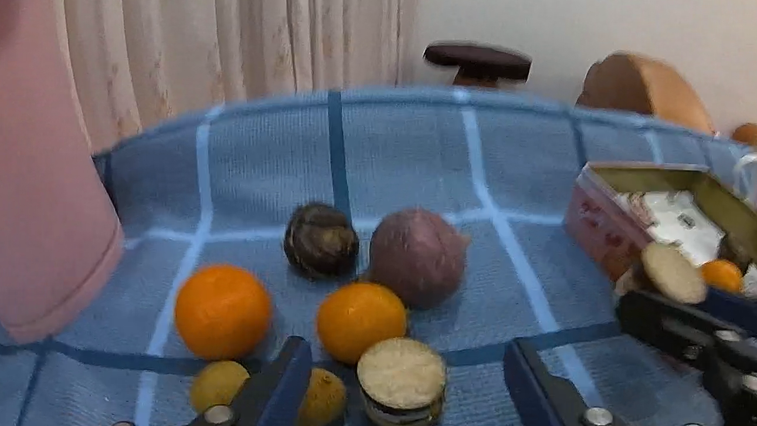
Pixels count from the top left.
How much is the distance from the purple fruit at pixel <416, 251> to the dark fruit at pixel <321, 243>?
1. 27 centimeters
2. 10 centimeters
3. 6 centimeters
4. 16 centimeters

3

Edge to edge, how wide is the dark fruit at pixel <321, 243>? Roughly is fine.

4 centimeters

Tell me the width of the purple fruit at pixel <416, 251> in the real world. Roughly is fine.

5 centimeters

Which is nearer to us in this shot, the small yellow fruit at pixel <220, 381> or the dark fruit at pixel <321, 243>?
1. the small yellow fruit
2. the dark fruit

1

I want to know how far the purple fruit at pixel <416, 251> is from the camera.
1. 34 centimeters
2. 3 centimeters
3. 16 centimeters
4. 7 centimeters

3

